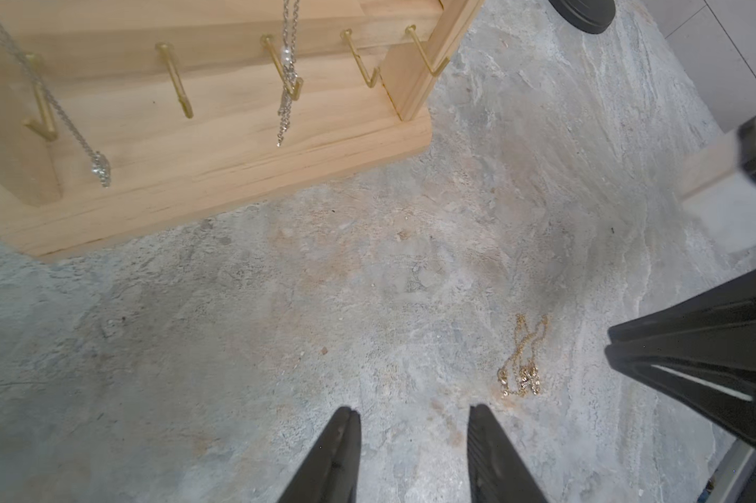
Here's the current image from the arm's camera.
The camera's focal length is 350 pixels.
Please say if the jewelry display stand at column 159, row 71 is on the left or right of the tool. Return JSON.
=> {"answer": "left"}
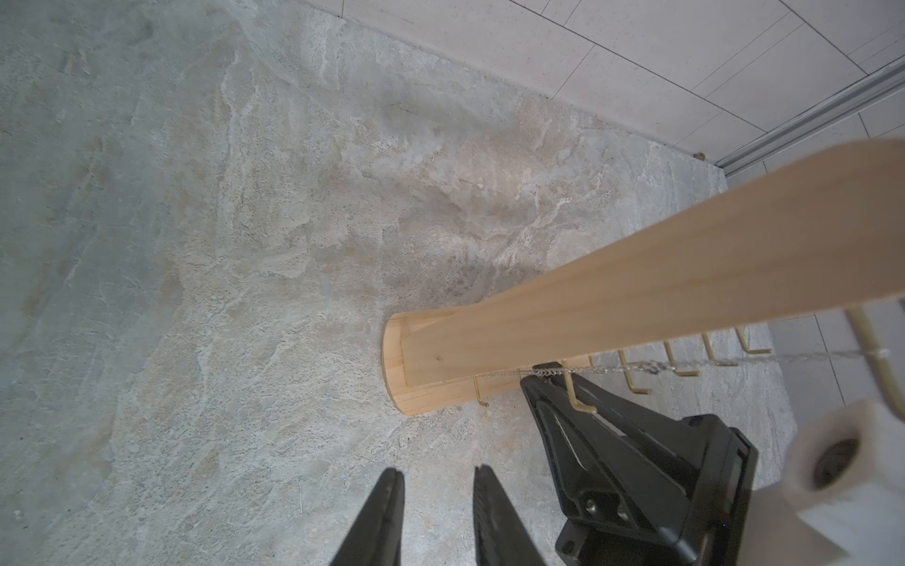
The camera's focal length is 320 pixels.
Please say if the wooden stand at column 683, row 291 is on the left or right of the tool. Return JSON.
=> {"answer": "right"}
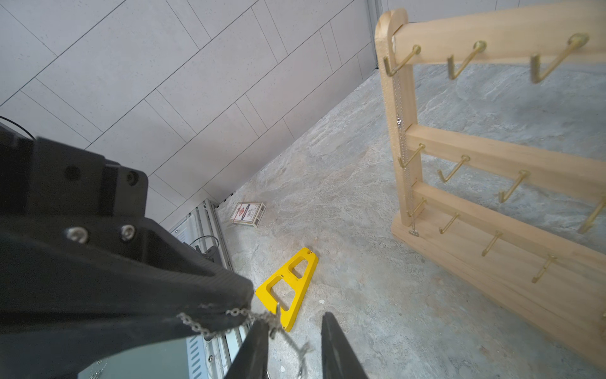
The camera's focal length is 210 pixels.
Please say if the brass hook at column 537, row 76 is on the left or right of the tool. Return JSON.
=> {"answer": "right"}
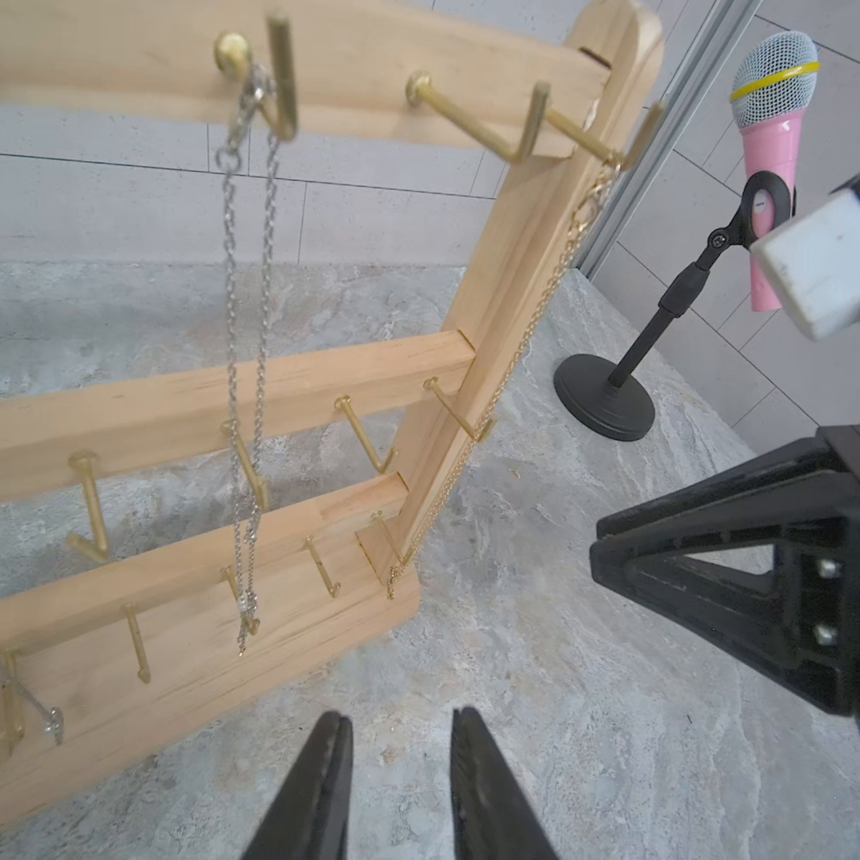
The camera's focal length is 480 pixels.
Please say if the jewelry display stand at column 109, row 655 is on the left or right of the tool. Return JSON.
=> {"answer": "left"}
